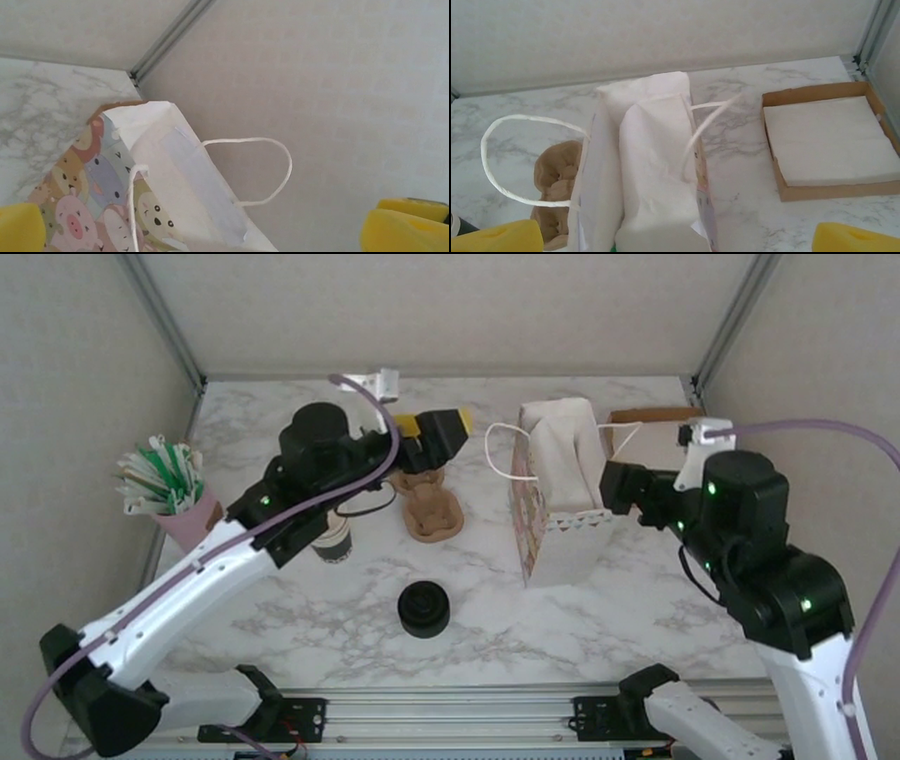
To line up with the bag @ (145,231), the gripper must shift left.
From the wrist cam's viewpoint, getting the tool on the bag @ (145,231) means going down.
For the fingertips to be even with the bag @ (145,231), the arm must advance 12.3 centimetres.
